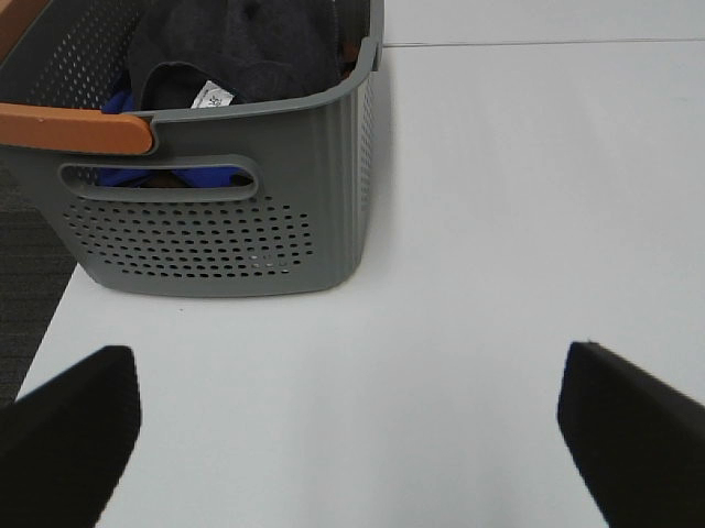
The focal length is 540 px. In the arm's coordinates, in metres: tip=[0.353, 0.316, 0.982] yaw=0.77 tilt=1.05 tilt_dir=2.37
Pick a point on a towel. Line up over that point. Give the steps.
Towel: pixel (238, 51)
Where the gripper would land: below the picture
Error right in the picture ≈ -0.107 m
Error up in the picture ≈ 0.402 m
Picture right, in the arm's axes = (cos(yaw), sin(yaw)) = (cos(0.77), sin(0.77)) = (0.718, 0.696)
Picture up, in the arm's axes = (-sin(yaw), cos(yaw)) = (-0.696, 0.718)
Move = error right * picture right + error up * picture up = -0.107 * (0.718, 0.696) + 0.402 * (-0.696, 0.718) = (-0.357, 0.214) m
Target = tip + move = (0.353, 0.316) + (-0.357, 0.214) = (-0.004, 0.530) m
Distance to move = sqrt((-0.357)^2 + 0.214^2) = 0.416 m
Lined up already (within 0.02 m)? 0.416 >= 0.02, so no
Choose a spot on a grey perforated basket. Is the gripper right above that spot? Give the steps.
Grey perforated basket: pixel (221, 237)
Where the gripper would land: below the picture
Error right in the picture ≈ -0.094 m
Error up in the picture ≈ 0.189 m
Picture right, in the arm's axes = (cos(yaw), sin(yaw)) = (cos(0.77), sin(0.77)) = (0.718, 0.696)
Picture up, in the arm's axes = (-sin(yaw), cos(yaw)) = (-0.696, 0.718)
Move = error right * picture right + error up * picture up = -0.094 * (0.718, 0.696) + 0.189 * (-0.696, 0.718) = (-0.199, 0.070) m
Target = tip + move = (0.353, 0.316) + (-0.199, 0.070) = (0.154, 0.386) m
Distance to move = sqrt((-0.199)^2 + 0.070^2) = 0.211 m
Lined up (within 0.02 m)? 0.211 >= 0.02, so no
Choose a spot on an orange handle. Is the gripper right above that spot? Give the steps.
Orange handle: pixel (73, 125)
Where the gripper would land: below the picture
Error right in the picture ≈ -0.151 m
Error up in the picture ≈ 0.183 m
Picture right, in the arm's axes = (cos(yaw), sin(yaw)) = (cos(0.77), sin(0.77)) = (0.718, 0.696)
Picture up, in the arm's axes = (-sin(yaw), cos(yaw)) = (-0.696, 0.718)
Move = error right * picture right + error up * picture up = -0.151 * (0.718, 0.696) + 0.183 * (-0.696, 0.718) = (-0.236, 0.026) m
Target = tip + move = (0.353, 0.316) + (-0.236, 0.026) = (0.117, 0.342) m
Distance to move = sqrt((-0.236)^2 + 0.026^2) = 0.237 m
Lined up (within 0.02 m)? 0.237 >= 0.02, so no
